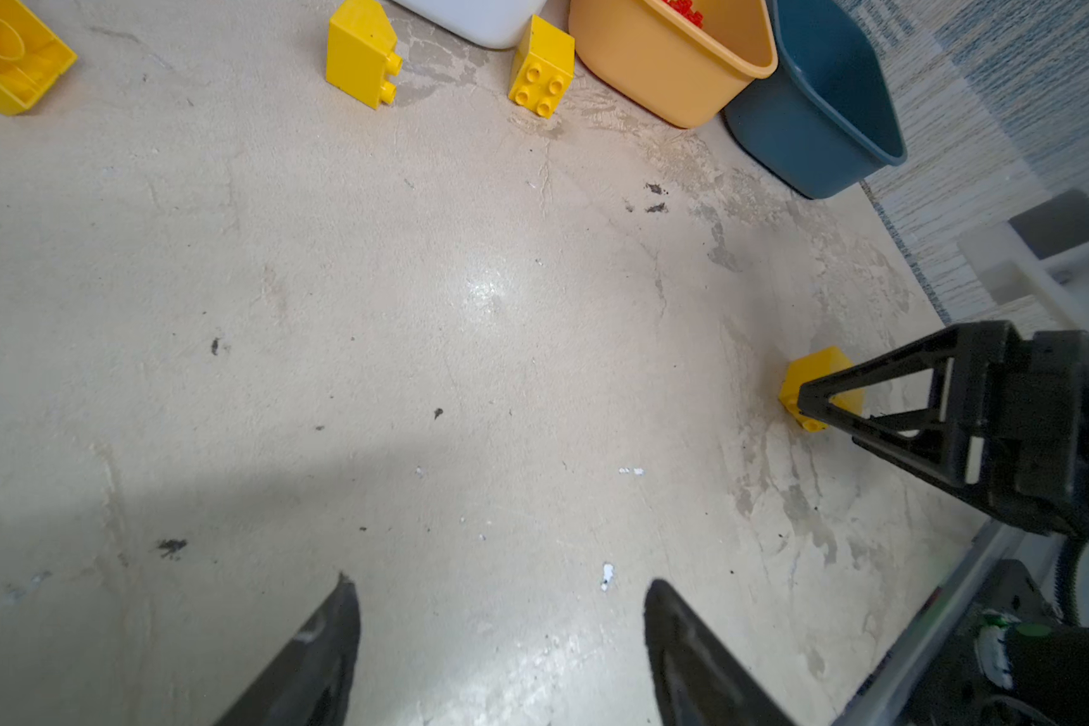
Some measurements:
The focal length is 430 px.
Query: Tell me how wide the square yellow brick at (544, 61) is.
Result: 3.9 centimetres
